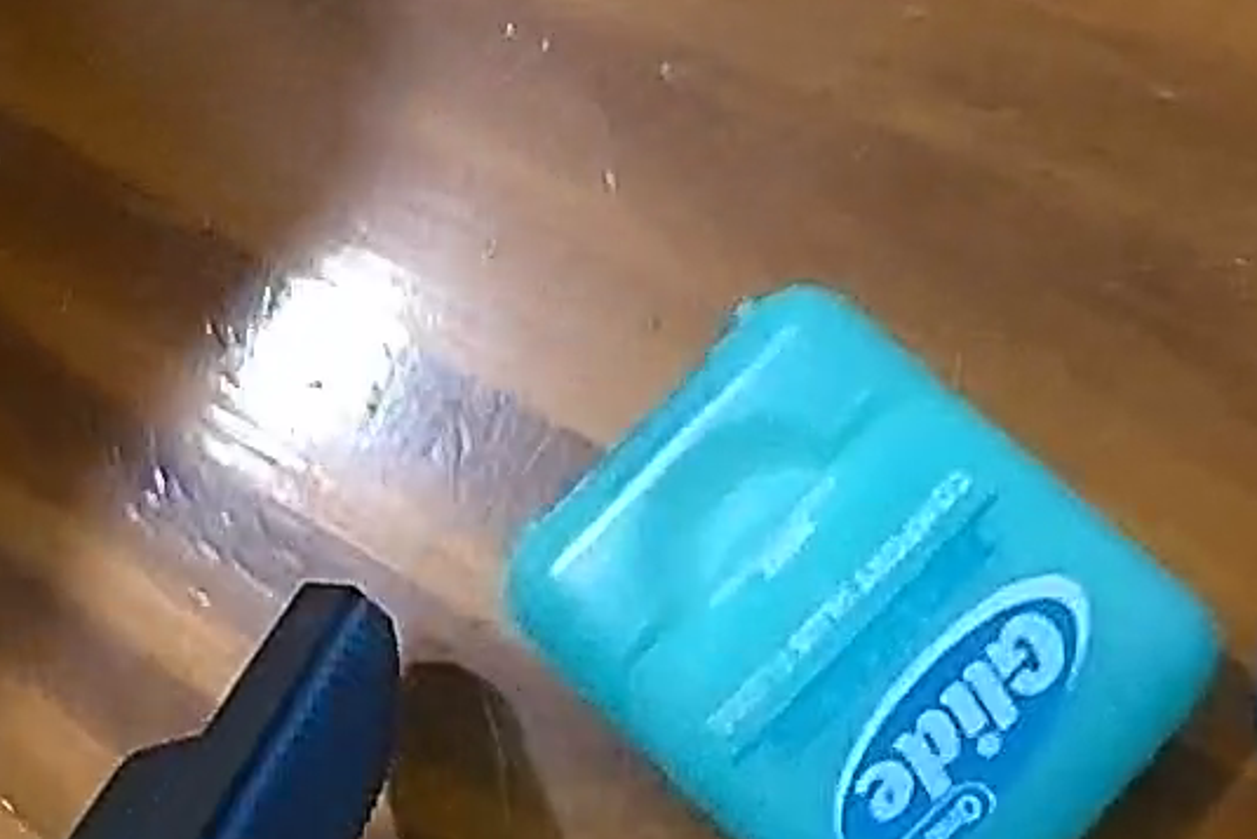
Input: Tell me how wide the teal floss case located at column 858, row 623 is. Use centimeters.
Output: That'd be about 4.9 centimeters.
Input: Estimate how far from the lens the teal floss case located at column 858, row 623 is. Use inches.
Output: The depth is 4.3 inches.
